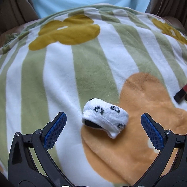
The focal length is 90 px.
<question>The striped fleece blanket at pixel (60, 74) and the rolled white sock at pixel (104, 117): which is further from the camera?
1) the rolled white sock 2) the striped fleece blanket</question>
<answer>2) the striped fleece blanket</answer>
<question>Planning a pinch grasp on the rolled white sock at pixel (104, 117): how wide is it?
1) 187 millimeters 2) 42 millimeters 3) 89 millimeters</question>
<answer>2) 42 millimeters</answer>
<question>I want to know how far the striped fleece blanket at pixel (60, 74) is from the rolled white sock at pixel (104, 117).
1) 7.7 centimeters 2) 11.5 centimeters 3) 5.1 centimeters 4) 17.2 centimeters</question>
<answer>2) 11.5 centimeters</answer>
